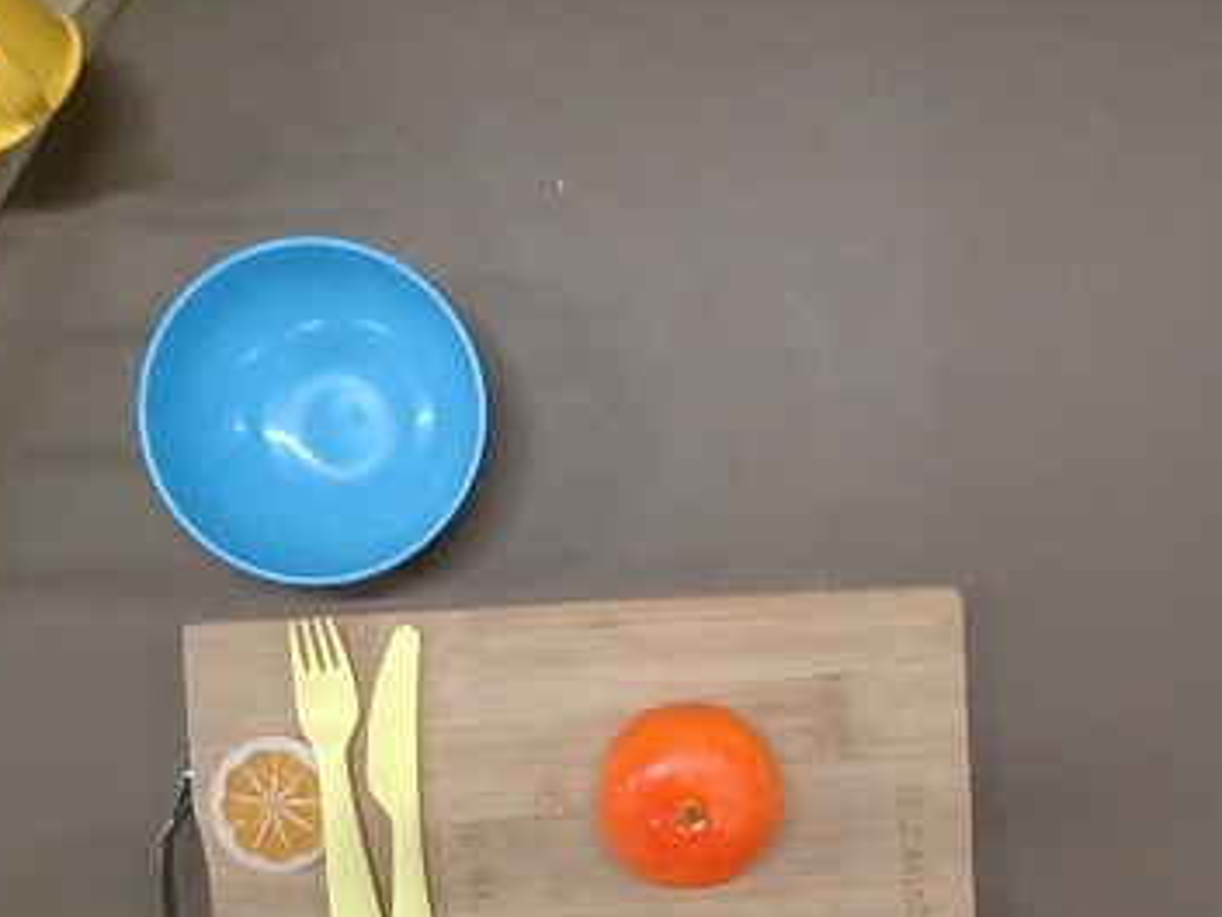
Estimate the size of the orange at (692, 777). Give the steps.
True span ≈ 7.3 cm
Opposite edges: (692, 703), (692, 887)
Span in the image = 887 − 703 = 184 px
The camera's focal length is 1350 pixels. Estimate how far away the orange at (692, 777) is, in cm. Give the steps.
Depth = focal length × true span / span in the image = 1350 × 7.3 / 184 = 53.6 cm
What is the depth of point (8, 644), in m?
0.577
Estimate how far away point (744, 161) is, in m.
0.578
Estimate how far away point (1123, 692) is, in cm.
59.3
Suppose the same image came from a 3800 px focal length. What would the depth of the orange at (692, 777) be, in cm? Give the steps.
Depth = focal length × true span / span in the image = 3800 × 7.3 / 184 = 150.8 cm
